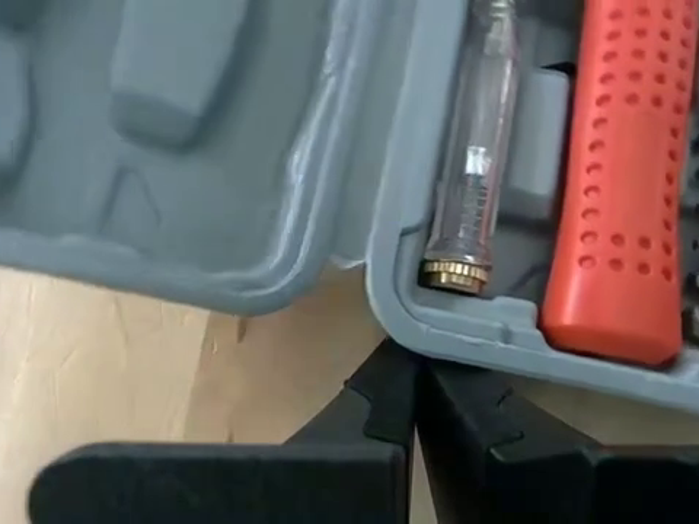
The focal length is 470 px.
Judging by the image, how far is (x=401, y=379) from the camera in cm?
7.7

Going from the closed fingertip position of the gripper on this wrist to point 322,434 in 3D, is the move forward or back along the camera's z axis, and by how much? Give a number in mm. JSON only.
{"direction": "back", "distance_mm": 49}

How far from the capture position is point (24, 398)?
12.6cm

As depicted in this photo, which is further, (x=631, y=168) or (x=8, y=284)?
(x=8, y=284)

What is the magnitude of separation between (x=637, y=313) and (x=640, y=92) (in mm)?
47

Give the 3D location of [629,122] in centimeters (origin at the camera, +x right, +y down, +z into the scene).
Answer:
(5.9, -2.9, 9.6)

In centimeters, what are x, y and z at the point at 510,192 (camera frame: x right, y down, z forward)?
(3.6, -1.5, 10.3)

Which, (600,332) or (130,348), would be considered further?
(130,348)

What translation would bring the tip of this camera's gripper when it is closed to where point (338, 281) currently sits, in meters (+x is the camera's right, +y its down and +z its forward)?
(-0.017, -0.015, 0.011)

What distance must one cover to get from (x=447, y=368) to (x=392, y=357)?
0.035 feet

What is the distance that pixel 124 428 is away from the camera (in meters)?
0.121

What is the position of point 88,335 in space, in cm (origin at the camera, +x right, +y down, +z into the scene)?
(-7.0, 2.0, 12.7)

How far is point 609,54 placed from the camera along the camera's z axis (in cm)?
10.0

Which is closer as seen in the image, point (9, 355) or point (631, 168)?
point (631, 168)

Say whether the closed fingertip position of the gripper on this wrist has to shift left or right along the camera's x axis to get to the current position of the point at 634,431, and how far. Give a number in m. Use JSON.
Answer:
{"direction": "right", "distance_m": 0.054}

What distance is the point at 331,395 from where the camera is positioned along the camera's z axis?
11.6cm

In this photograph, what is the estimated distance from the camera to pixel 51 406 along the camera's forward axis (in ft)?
0.409

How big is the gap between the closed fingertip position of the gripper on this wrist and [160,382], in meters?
0.065

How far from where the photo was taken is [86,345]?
127 mm

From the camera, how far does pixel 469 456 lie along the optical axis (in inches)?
2.43

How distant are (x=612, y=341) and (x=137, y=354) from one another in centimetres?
11.2

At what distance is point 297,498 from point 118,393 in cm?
10.4

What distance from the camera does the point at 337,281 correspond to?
0.395 feet
